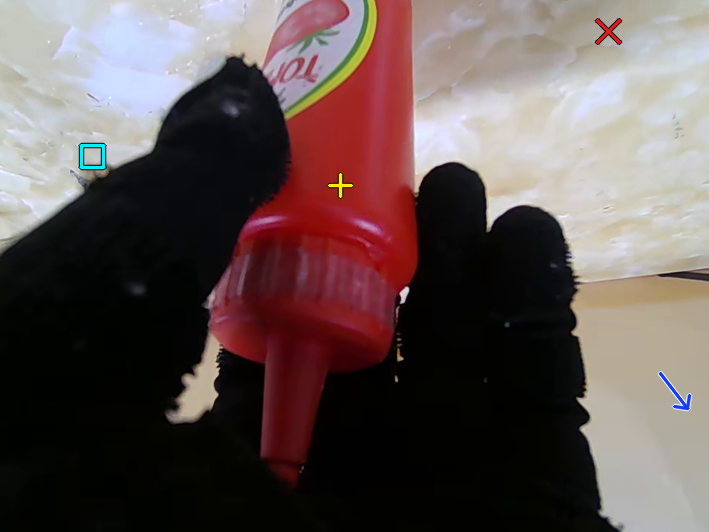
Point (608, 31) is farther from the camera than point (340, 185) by 2.7 in.
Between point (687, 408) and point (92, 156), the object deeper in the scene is point (687, 408).
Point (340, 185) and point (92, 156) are 7.8 in apart.
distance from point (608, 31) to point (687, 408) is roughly 10.0 in
